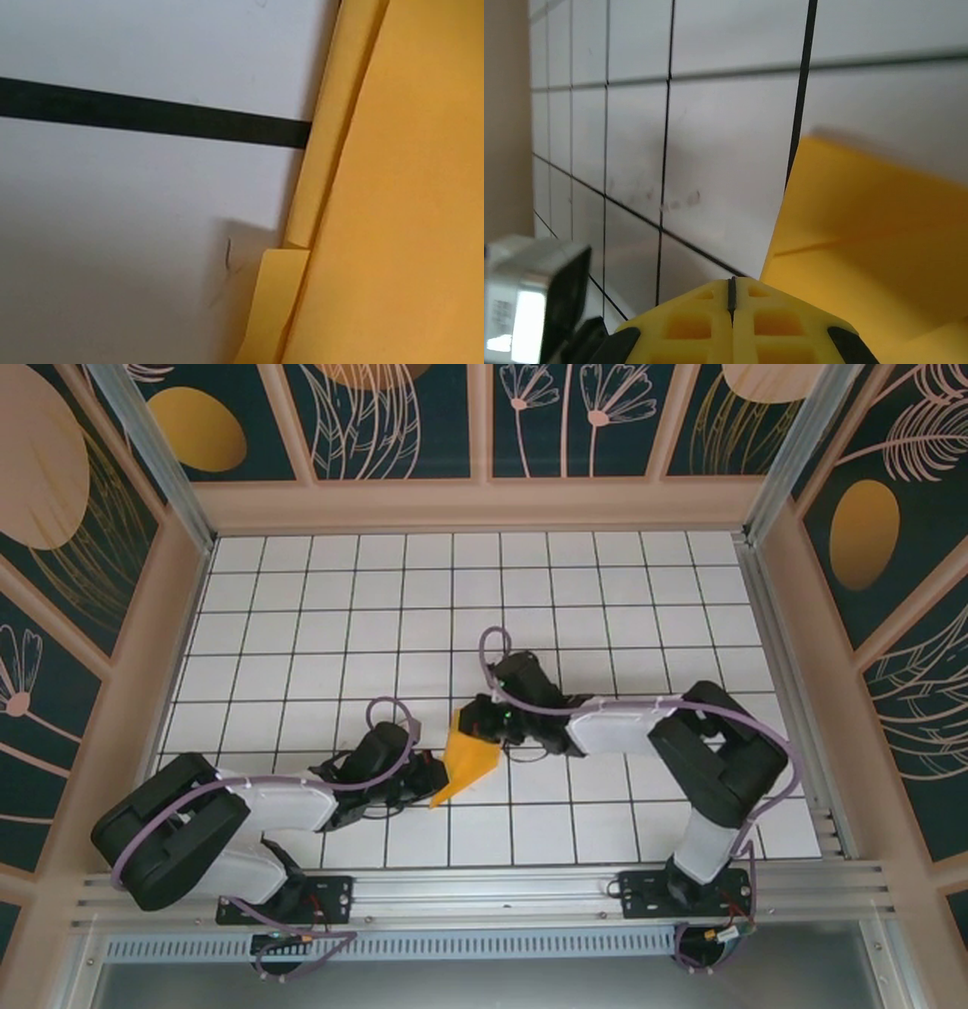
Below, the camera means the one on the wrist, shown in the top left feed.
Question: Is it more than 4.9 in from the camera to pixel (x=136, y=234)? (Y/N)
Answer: N.

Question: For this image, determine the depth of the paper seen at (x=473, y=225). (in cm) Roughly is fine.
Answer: Roughly 11 cm.

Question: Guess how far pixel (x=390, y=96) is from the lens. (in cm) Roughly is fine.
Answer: Roughly 10 cm.

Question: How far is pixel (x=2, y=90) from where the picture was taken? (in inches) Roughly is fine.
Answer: Roughly 3 in.

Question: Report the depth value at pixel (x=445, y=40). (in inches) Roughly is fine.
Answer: Roughly 4 in.

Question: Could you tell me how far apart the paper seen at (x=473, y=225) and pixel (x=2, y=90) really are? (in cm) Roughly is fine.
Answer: Roughly 8 cm.

